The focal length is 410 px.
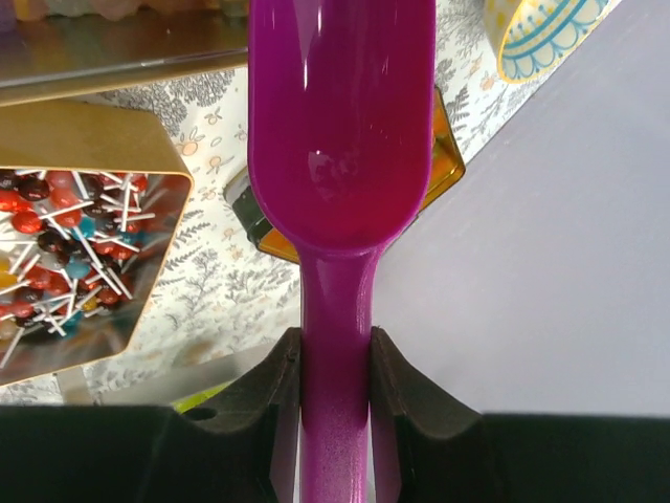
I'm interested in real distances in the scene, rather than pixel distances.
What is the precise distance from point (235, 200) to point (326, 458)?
0.224 meters

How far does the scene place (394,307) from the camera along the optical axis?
0.676m

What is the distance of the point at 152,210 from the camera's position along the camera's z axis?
0.265 metres

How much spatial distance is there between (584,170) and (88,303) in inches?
20.59

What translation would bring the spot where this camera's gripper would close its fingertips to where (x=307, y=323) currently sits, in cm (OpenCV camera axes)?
(-0.7, 0.1, -2.8)

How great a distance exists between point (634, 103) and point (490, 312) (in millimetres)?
294

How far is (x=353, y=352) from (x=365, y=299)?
1.6 cm

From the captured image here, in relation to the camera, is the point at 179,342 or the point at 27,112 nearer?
the point at 27,112

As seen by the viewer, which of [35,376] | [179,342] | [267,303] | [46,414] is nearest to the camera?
[46,414]

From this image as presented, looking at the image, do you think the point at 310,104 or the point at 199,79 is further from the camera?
the point at 199,79

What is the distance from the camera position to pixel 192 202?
1.049 ft

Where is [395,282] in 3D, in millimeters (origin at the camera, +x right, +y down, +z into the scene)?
(97, 42, 667)

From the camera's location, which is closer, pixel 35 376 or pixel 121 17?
pixel 121 17

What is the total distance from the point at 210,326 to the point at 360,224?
46.8cm

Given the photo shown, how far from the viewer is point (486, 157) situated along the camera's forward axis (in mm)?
548

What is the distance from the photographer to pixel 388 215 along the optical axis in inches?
4.33

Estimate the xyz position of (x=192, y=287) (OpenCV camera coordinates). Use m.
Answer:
(-0.149, 0.033, 0.427)

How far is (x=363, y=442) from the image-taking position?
0.122 meters

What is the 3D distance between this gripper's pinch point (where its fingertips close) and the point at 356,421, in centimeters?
4.2

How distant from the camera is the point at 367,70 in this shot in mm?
103

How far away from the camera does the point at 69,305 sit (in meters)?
0.299

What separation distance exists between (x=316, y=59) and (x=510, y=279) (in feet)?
1.657

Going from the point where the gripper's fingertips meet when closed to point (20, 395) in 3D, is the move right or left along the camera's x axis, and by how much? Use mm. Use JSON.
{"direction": "left", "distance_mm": 24}

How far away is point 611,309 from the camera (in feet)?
1.526

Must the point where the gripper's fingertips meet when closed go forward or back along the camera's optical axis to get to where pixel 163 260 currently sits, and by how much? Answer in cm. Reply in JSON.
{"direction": "forward", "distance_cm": 12.8}

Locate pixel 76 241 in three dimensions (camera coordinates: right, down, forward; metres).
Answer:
(-0.170, -0.010, 0.267)

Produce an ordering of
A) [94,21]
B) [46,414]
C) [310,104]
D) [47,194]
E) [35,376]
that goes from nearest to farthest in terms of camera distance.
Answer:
[46,414], [310,104], [94,21], [47,194], [35,376]
